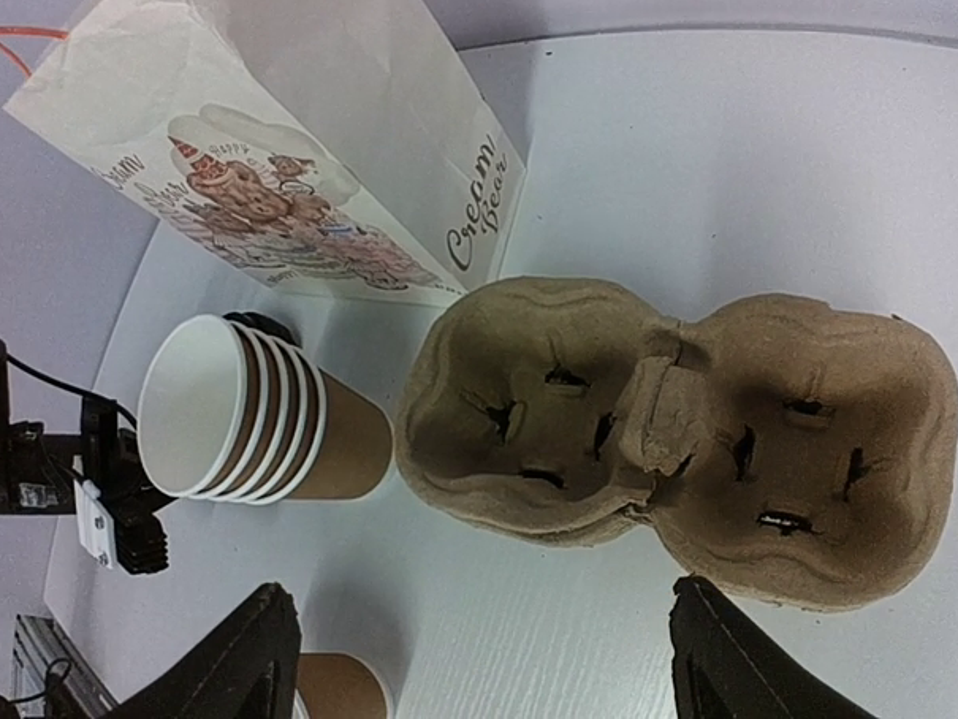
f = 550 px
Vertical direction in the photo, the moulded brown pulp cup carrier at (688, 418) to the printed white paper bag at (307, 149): up.
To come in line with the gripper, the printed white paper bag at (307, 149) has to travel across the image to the right.
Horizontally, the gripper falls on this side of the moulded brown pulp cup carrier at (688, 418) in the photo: left
